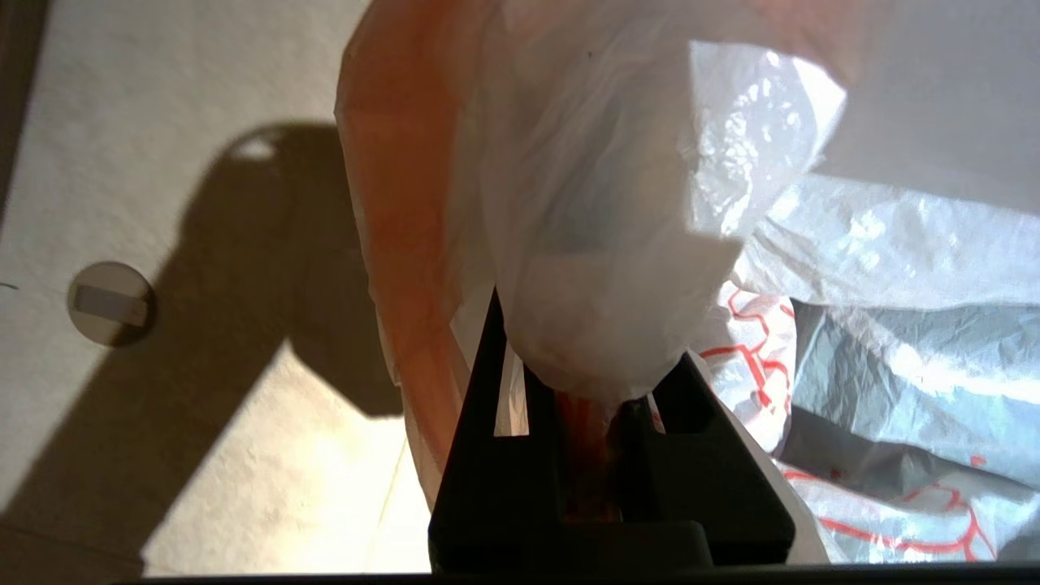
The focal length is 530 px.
The physical width of the round disc at pixel (110, 303) comes out to 0.063 m.
